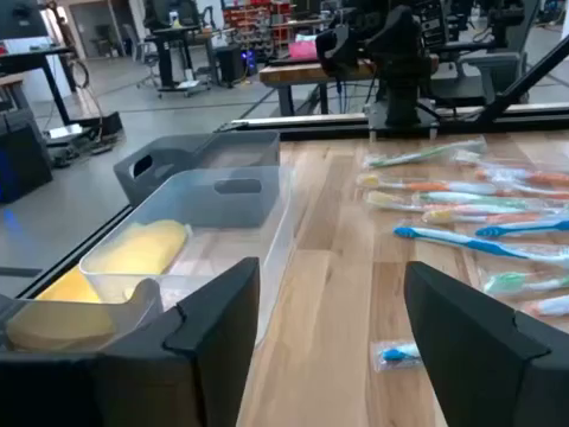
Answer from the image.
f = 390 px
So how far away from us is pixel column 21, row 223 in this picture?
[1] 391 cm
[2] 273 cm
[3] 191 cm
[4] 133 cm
[2] 273 cm
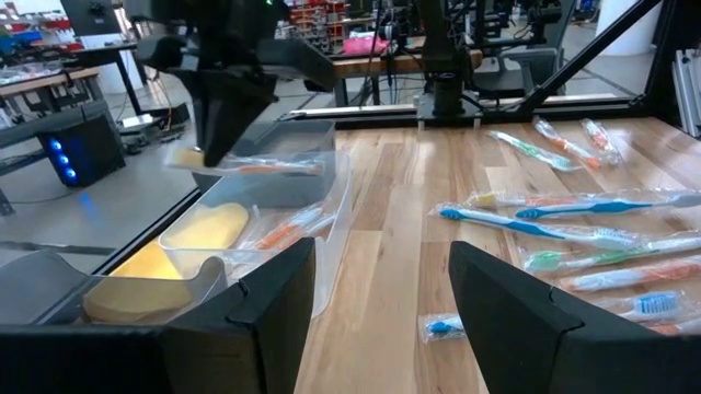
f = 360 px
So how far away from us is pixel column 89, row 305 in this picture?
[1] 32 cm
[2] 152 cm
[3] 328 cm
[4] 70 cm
[1] 32 cm
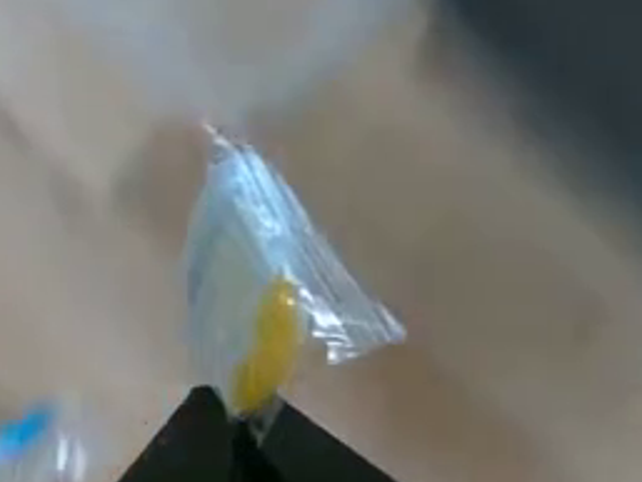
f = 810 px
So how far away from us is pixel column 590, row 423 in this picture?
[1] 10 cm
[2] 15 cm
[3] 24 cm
[3] 24 cm
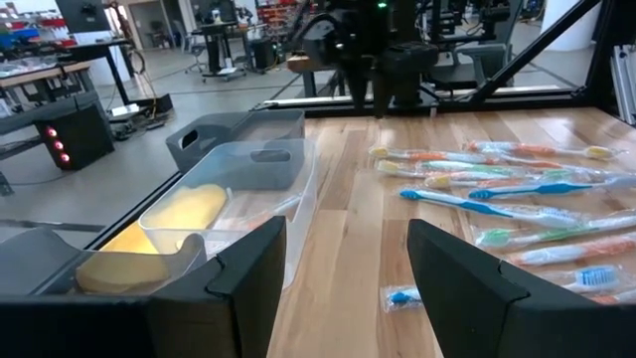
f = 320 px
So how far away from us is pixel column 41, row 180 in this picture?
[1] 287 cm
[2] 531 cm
[1] 287 cm
